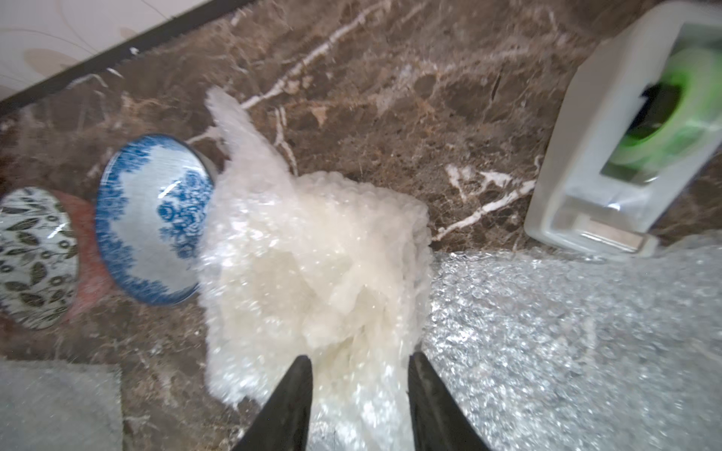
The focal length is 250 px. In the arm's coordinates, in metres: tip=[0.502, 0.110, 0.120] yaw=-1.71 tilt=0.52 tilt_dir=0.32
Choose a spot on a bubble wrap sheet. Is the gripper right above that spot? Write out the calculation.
Bubble wrap sheet: pixel (572, 351)
Spot straight below the gripper: (394, 294)
Error right in the image ≈ 0.118 m
Error up in the image ≈ -0.027 m
Image right, in the arm's axes = (cos(yaw), sin(yaw)) = (cos(-1.71), sin(-1.71)) = (-0.139, -0.990)
Image up, in the arm's axes = (-sin(yaw), cos(yaw)) = (0.990, -0.139)
Move = error right × image right + error up × image up = 0.118 × (-0.139, -0.990) + (-0.027) × (0.990, -0.139) = (-0.043, -0.113) m
New position = tip + move = (0.502, 0.110) + (-0.043, -0.113) = (0.459, -0.003) m
Length of the move = √((-0.043)² + (-0.113)²) = 0.121 m
Lined up (within 0.02 m)? 0.121 ≥ 0.02, so no
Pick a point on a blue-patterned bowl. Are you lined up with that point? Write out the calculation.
Blue-patterned bowl: pixel (156, 185)
Spot straight below the gripper: (394, 294)
Error right in the image ≈ -0.200 m
Error up in the image ≈ 0.080 m
Image right, in the arm's axes = (cos(yaw), sin(yaw)) = (cos(-1.71), sin(-1.71)) = (-0.139, -0.990)
Image up, in the arm's axes = (-sin(yaw), cos(yaw)) = (0.990, -0.139)
Move = error right × image right + error up × image up = -0.200 × (-0.139, -0.990) + 0.080 × (0.990, -0.139) = (0.107, 0.187) m
New position = tip + move = (0.502, 0.110) + (0.107, 0.187) = (0.609, 0.297) m
Length of the move = √(0.107² + 0.187²) = 0.215 m
Lined up (within 0.02 m)? 0.215 ≥ 0.02, so no
